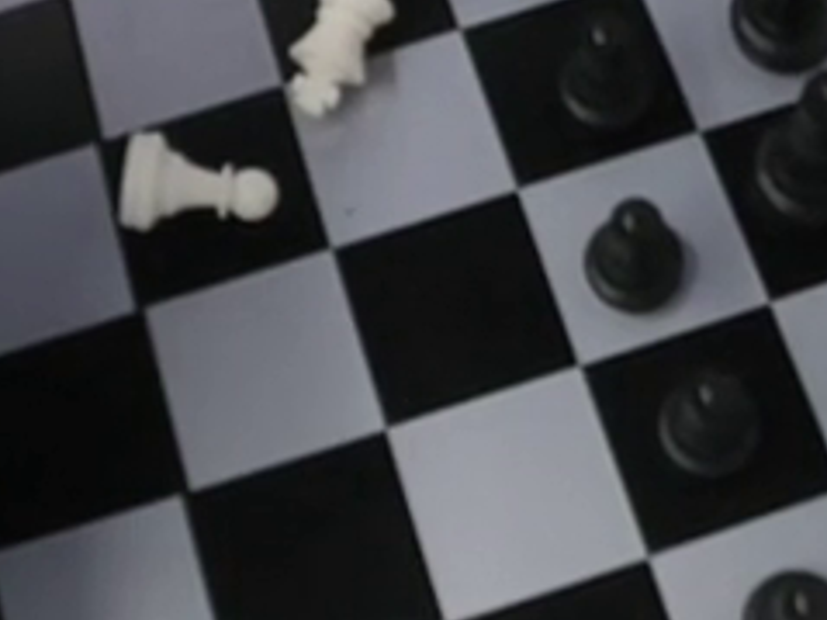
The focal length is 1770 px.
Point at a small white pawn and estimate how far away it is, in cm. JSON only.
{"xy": [160, 185], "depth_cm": 27.6}
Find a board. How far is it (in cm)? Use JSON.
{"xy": [223, 569], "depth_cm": 26.0}
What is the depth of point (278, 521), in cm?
26.3
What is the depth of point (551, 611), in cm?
25.5
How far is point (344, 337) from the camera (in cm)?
27.6
